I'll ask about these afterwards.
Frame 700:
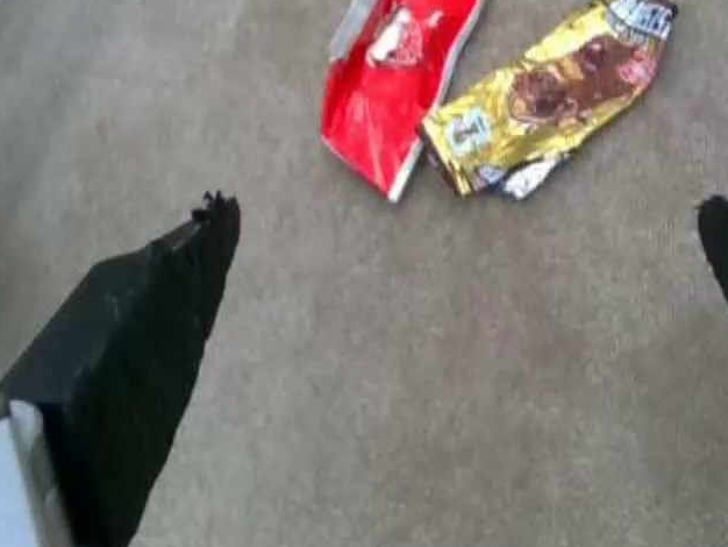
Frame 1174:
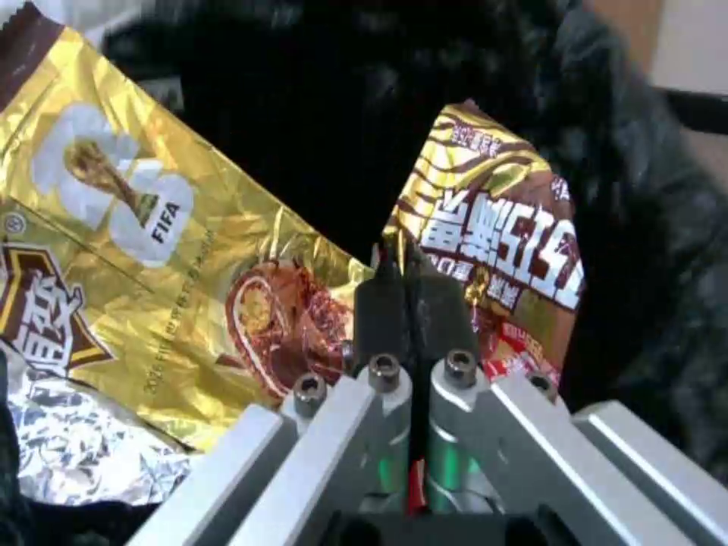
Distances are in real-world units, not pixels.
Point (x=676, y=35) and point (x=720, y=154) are 17 centimeters apart.
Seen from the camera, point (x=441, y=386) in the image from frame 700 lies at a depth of 34 centimeters.
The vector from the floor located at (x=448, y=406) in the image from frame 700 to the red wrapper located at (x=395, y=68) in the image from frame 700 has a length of 19 centimeters.
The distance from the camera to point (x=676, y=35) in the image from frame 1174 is 62 centimeters.
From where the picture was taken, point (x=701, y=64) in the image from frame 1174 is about 61 centimeters away.
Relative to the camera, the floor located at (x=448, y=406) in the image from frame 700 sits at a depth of 33 centimeters.
